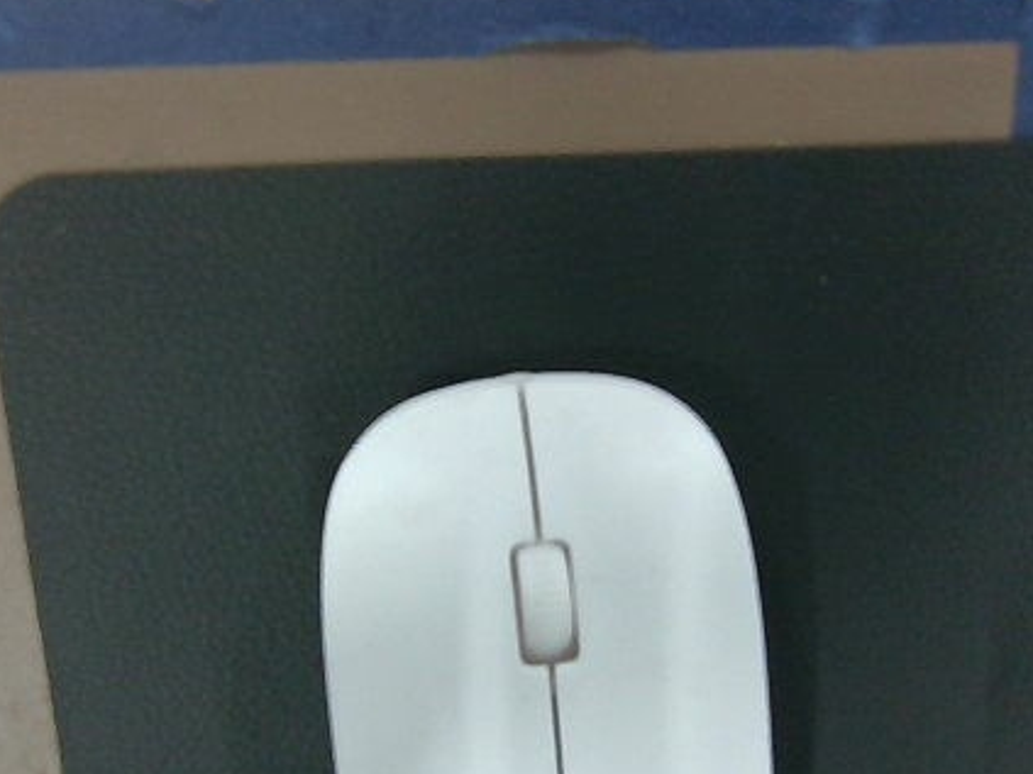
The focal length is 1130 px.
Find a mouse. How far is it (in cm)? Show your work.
Location: (548, 645)
Endpoints: (333, 751), (769, 713)
Size in pixels = √((769 - 333)² + (751 - 713)²) = 438 px
Actual size ≈ 5.7 cm
Depth = focal length · actual size / size in pixels = 1130 · 5.7 / 438 = 14.7 cm
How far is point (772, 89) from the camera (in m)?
0.146
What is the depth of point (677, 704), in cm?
14.6
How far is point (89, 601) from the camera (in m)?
0.158
